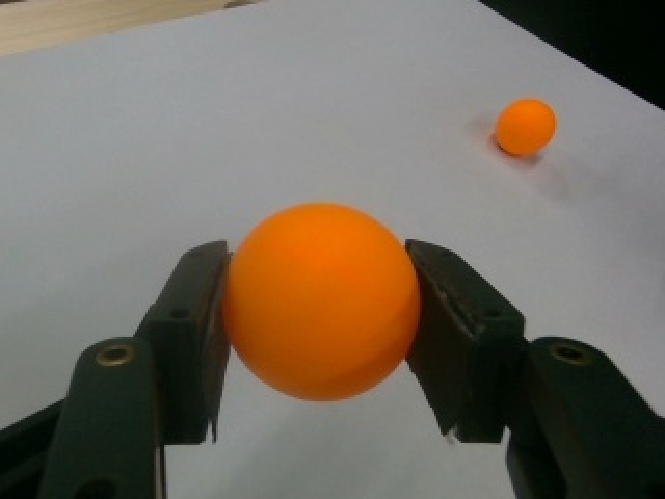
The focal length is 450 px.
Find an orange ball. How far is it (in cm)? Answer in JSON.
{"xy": [526, 119], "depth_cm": 31.7}
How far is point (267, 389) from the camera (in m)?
0.201
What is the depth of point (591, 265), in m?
0.288
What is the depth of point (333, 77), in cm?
35.7
